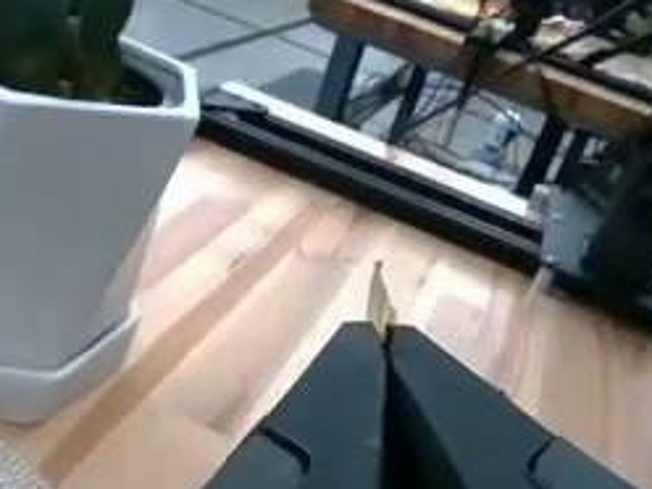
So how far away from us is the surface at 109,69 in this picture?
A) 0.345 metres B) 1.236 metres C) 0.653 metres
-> A)
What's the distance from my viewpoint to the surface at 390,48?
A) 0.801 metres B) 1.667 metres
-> B)
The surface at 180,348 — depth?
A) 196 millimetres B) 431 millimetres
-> B)
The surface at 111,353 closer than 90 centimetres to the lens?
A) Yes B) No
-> A)
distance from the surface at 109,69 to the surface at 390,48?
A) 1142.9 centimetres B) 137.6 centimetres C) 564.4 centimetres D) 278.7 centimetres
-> B)
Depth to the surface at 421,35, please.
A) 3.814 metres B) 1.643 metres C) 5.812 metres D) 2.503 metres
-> B)
